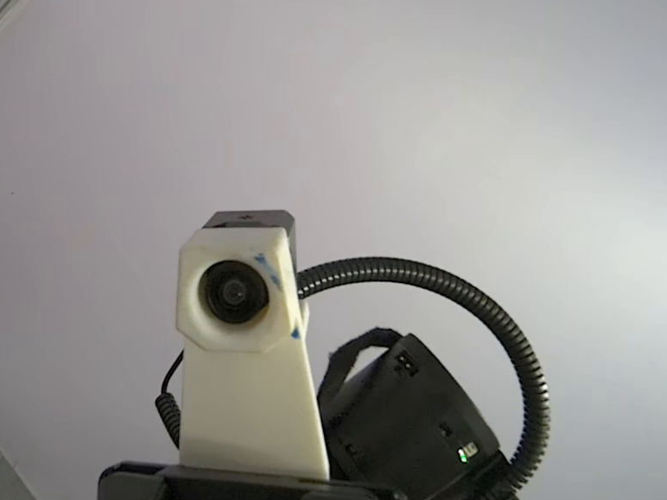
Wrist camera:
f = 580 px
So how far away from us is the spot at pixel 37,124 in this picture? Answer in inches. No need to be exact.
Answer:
approximately 27 inches
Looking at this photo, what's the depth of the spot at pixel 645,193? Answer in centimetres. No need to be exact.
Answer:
approximately 75 centimetres
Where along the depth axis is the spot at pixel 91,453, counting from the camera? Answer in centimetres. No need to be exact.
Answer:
approximately 69 centimetres
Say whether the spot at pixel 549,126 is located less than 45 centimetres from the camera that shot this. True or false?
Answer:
false
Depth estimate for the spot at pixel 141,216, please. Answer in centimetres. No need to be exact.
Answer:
approximately 70 centimetres
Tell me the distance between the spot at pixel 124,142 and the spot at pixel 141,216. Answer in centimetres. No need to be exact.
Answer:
approximately 9 centimetres
